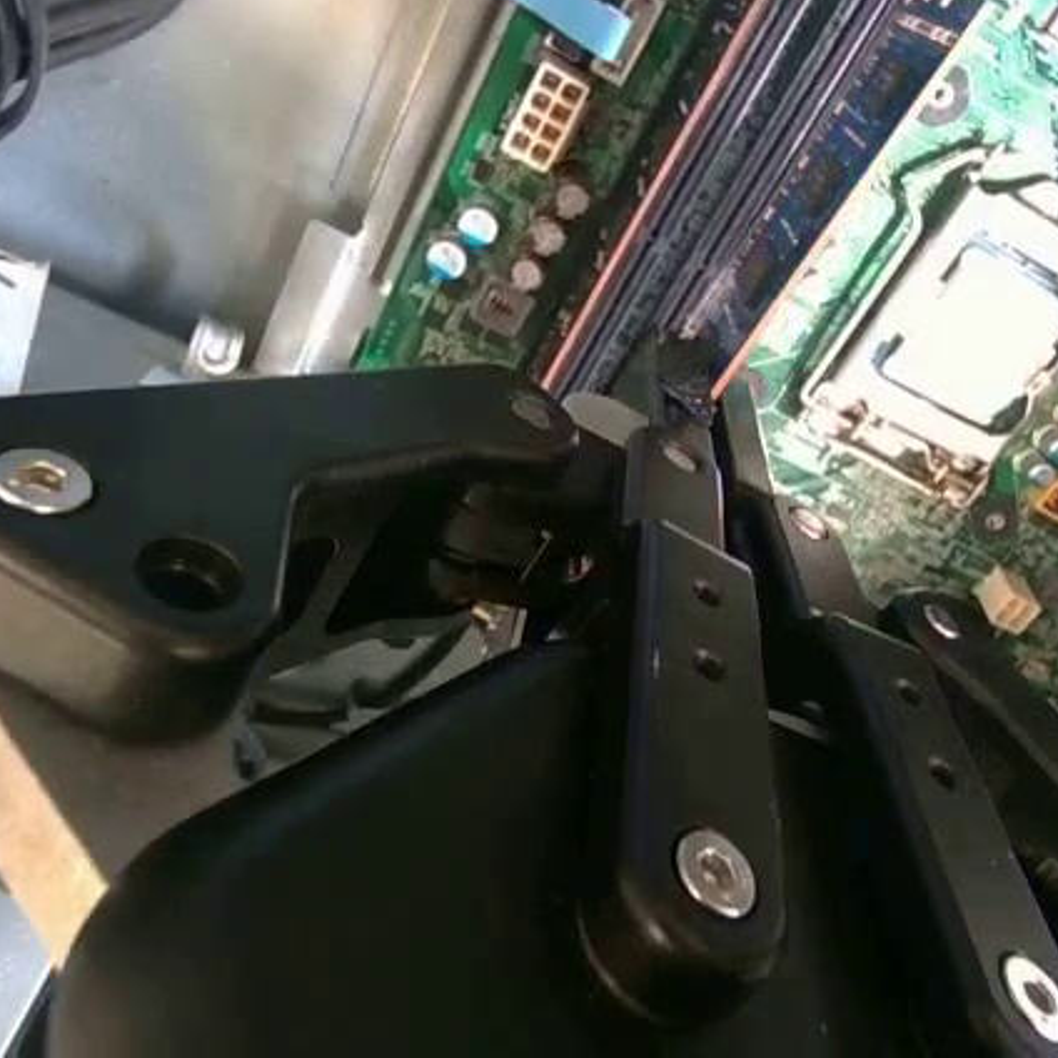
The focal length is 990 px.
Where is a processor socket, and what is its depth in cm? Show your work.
Pixel: (1001, 298)
Opposite edges: (871, 460), (1057, 223)
Size in the image = sqrt((1057 - 871)^2 + (460 - 223)^2) = 301 px
Actual size ≈ 6.6 cm
Distance from the camera = focal length * actual size / size in the image = 990 * 6.6 / 301 = 21.7 cm
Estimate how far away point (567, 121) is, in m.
0.187
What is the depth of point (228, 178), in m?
0.218
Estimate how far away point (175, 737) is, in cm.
6.8
